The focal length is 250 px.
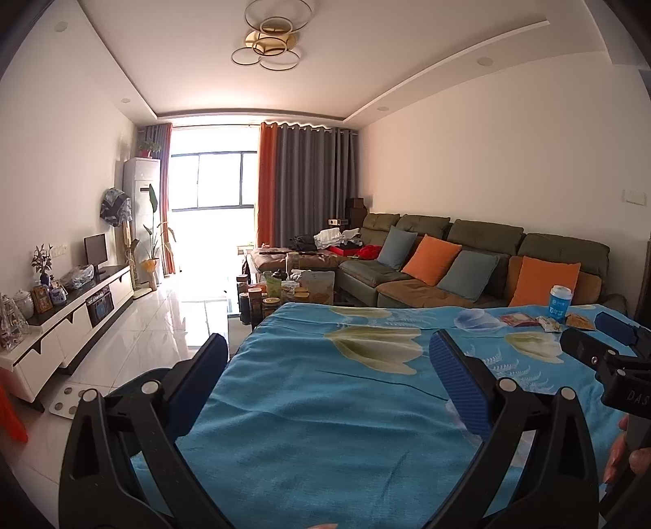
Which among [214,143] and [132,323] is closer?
[132,323]

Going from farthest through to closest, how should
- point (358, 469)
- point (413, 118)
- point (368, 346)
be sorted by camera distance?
1. point (413, 118)
2. point (368, 346)
3. point (358, 469)

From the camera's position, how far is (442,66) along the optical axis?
1.456m

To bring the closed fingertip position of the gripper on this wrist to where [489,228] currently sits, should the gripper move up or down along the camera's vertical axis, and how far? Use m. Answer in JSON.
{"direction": "up", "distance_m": 0.278}

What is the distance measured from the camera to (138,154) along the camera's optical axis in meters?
2.485

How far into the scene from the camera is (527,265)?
112.7 cm

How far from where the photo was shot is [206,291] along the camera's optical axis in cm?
266.2

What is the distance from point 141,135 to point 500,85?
4363 mm

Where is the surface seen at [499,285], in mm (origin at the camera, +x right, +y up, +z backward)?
(1125, -161, -1339)

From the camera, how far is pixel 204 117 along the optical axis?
2694 millimetres

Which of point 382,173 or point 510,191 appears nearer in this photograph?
point 510,191

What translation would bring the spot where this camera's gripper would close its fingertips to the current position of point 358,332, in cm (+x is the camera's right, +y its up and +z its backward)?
(5.3, -8.8, -28.1)

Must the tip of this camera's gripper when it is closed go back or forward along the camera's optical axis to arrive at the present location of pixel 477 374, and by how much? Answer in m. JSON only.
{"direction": "back", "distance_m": 0.060}

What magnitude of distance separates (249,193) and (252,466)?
3.886 metres

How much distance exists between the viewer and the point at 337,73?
1.986m

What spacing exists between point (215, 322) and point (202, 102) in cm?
260.6

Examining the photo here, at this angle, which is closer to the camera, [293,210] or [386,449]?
[386,449]

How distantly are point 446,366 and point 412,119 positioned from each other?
120.70 inches

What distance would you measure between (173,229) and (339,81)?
2.937 meters

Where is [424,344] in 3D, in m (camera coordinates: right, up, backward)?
(0.158, -0.135, -0.366)

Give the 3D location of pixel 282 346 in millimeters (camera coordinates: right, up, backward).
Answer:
(-67, -126, -351)

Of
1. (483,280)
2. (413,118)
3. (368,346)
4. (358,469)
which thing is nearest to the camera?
(358,469)

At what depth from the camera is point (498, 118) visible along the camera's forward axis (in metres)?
1.411

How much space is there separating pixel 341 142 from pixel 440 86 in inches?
79.28

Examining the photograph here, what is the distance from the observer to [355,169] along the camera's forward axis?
380.6 centimetres

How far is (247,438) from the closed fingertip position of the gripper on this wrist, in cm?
15.7

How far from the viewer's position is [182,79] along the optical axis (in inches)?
66.33
